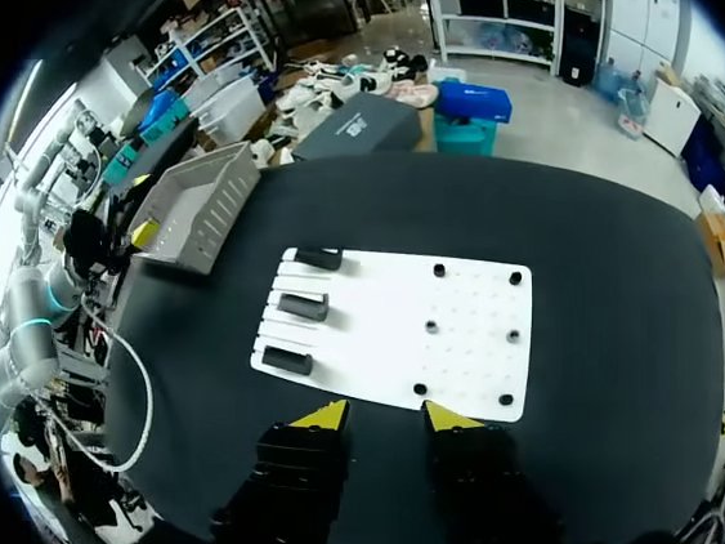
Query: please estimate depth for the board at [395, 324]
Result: 0.265m
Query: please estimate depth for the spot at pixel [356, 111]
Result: 0.690m
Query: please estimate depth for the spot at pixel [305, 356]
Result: 0.253m
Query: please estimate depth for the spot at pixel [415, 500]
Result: 0.186m
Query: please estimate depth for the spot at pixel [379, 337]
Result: 0.264m
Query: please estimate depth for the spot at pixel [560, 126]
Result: 1.345m
